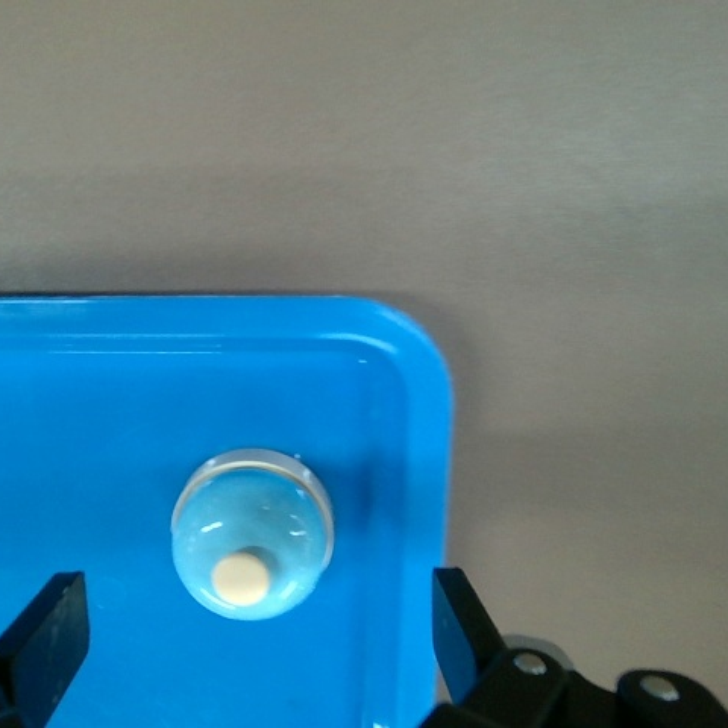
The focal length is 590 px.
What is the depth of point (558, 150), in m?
0.209
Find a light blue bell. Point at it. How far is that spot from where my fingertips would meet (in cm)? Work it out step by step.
Where the fingertips would meet: pixel (259, 580), depth ≈ 16.4 cm
Light blue bell: pixel (254, 536), depth ≈ 20.6 cm
Forward = object depth − fingertip depth = 20.6 − 16.4 = 4.2 cm
Right of the fingertips ≈ -0.5 cm
Down from the fingertips ≈ 0.0 cm
Total distance = √(forward² + right² + down²) = √(4.2² + (-0.5)² + 0.0²) = 4.2 cm
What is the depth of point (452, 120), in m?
0.209
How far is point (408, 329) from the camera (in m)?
0.193
